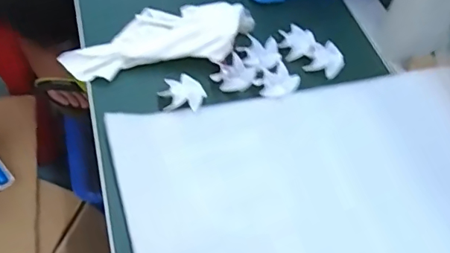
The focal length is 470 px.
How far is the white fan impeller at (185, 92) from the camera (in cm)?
42.0
